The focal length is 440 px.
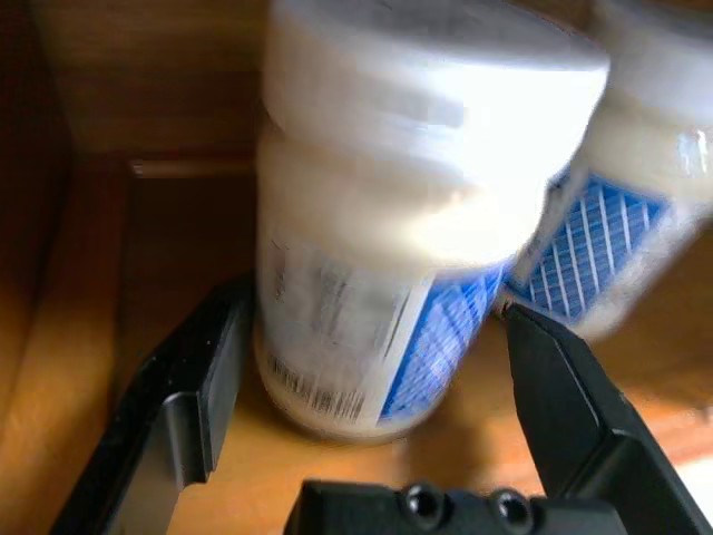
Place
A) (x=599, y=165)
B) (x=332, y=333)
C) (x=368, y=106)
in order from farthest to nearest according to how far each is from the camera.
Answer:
(x=599, y=165)
(x=332, y=333)
(x=368, y=106)

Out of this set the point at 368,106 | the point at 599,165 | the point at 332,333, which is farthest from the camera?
the point at 599,165

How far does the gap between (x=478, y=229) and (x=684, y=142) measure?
0.233ft

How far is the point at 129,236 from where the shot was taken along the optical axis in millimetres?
172

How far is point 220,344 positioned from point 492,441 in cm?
8.3

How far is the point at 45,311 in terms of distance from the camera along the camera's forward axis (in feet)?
0.456

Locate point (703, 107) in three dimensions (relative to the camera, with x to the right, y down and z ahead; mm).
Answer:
(80, -37, 99)

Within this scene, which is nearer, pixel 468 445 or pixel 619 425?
pixel 619 425

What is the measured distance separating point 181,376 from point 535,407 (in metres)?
0.071

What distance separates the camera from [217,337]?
80 mm

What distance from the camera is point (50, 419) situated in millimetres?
113

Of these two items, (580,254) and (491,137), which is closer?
(491,137)

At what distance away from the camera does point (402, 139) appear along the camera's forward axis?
6.3 centimetres

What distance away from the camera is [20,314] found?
0.129 metres

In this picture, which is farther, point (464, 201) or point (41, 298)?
point (41, 298)

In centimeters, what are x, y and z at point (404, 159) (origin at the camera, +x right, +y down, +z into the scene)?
(0.7, -1.6, 6.5)

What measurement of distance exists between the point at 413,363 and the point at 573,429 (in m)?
0.032

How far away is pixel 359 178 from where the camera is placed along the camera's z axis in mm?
69

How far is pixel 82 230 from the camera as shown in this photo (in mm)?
169

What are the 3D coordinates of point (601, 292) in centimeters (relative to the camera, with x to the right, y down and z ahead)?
(7.6, 0.7, 13.5)

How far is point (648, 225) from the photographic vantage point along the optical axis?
119mm

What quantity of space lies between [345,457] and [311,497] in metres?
0.057

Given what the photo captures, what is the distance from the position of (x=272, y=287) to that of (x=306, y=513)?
0.045m
